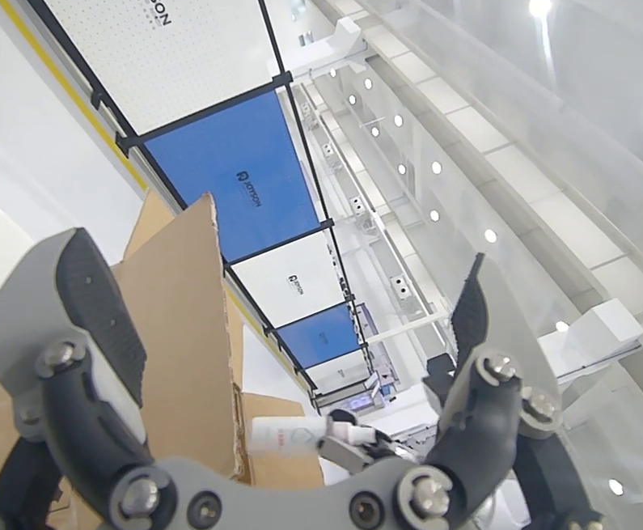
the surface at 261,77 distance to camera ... 90 inches
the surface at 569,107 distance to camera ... 265 inches
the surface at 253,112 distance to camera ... 96 inches
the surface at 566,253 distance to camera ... 277 inches
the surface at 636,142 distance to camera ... 238 inches
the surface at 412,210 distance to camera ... 388 inches
